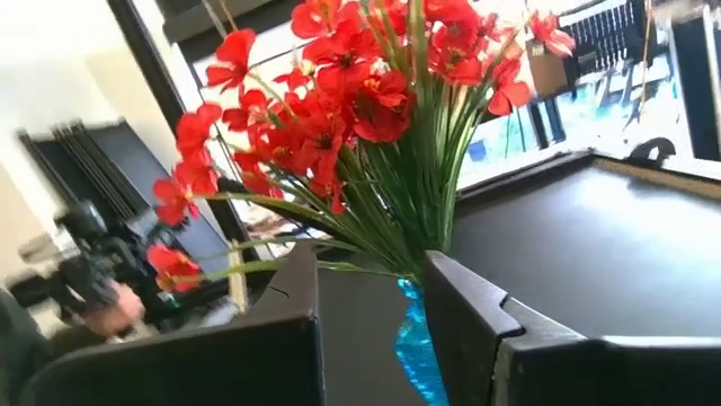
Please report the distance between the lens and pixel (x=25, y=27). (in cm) 259.5
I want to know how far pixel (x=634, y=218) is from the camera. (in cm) 46.3
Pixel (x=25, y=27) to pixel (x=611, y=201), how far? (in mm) 3693
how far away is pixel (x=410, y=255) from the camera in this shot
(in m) 0.245
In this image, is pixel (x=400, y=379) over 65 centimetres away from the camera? No.
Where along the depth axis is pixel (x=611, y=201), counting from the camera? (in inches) 20.9
